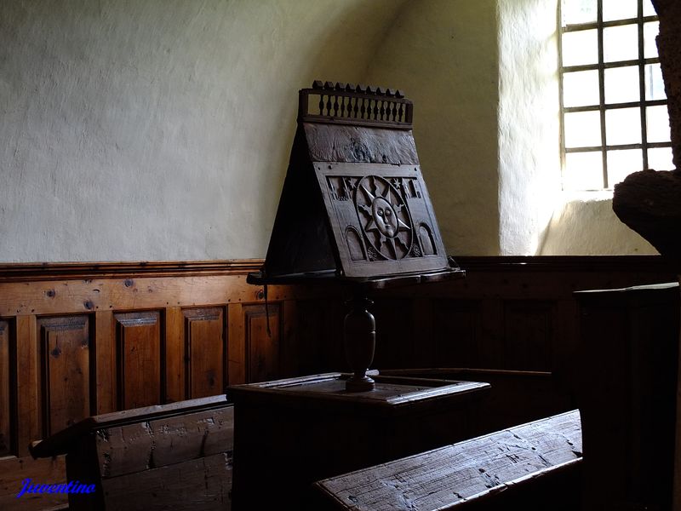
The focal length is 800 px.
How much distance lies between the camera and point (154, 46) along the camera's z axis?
14.0 feet

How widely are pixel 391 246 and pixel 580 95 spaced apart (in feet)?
10.3

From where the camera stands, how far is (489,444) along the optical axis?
2.26m

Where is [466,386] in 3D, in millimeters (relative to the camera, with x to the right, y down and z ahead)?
(461, 476, 2908)

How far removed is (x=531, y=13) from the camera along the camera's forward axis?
17.7 ft

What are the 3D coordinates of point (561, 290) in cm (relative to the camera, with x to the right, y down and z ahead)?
(138, 22, 500)

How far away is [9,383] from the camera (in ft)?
12.4

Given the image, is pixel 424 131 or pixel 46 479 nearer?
pixel 46 479

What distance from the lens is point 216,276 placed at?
15.6 feet

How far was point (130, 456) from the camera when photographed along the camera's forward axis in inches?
114

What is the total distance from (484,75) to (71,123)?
2.71m

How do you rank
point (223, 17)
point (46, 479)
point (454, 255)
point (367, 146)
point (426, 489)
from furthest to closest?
point (454, 255), point (223, 17), point (46, 479), point (367, 146), point (426, 489)

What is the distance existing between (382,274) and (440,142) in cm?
281

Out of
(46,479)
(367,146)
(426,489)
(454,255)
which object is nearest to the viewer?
(426,489)

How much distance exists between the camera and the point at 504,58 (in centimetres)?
529

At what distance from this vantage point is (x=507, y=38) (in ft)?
17.4

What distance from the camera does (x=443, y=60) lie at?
5.45m

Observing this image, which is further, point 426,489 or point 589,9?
point 589,9

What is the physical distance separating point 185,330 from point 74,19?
5.84 feet

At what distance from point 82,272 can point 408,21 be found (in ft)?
9.47

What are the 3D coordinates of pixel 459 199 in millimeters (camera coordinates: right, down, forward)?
(803, -377, 5398)

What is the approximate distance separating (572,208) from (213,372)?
264 cm

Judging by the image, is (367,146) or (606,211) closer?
(367,146)
